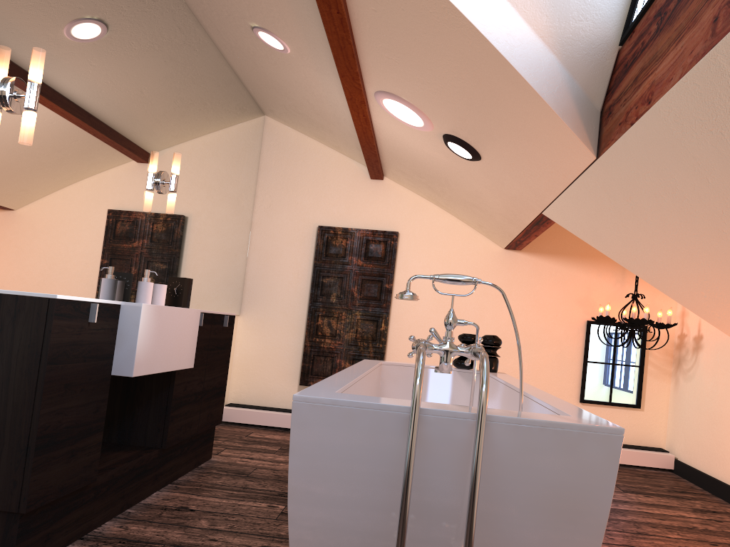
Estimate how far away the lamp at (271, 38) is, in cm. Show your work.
Edges: (253, 27), (289, 52)
True size ≈ 23.2 cm
Size in pixels = √((289 - 253)² + (52 - 27)²) = 44 px
Focal length ≈ 630 px
Depth = focal length × true size / size in pixels = 630 × 23.2 / 44 = 332.2 cm
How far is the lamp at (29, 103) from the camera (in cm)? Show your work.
Edges: (33, 47), (30, 145)
True size ≈ 33.3 cm
Size in pixels = √((33 - 30)² + (145 - 47)²) = 98 px
Depth = focal length × true size / size in pixels = 630 × 33.3 / 98 = 214.1 cm
